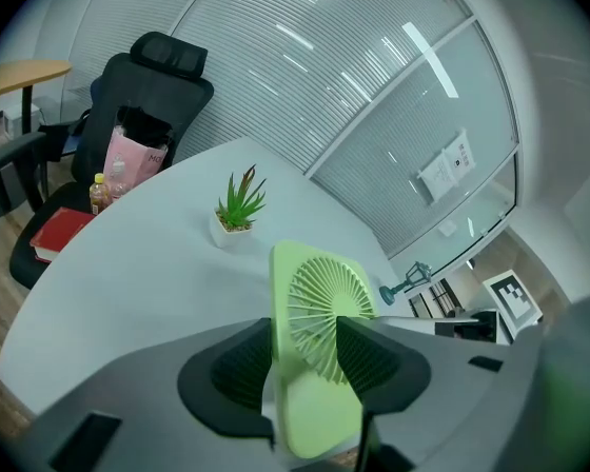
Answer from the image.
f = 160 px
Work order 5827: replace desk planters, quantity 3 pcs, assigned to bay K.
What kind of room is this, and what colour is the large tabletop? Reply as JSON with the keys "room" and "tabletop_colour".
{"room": "office", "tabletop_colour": "white"}
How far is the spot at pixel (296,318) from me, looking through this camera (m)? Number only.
0.096
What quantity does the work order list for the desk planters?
3 pcs
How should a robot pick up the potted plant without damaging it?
Grip the pot gently by its sides and keep it upright, without squeezing the leaves.
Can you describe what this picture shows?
A gripper holds a light green plastic object with a round slatted pattern near a white table with a potted plant, with a black office chair holding a bag, a bottle and a red item beside it.
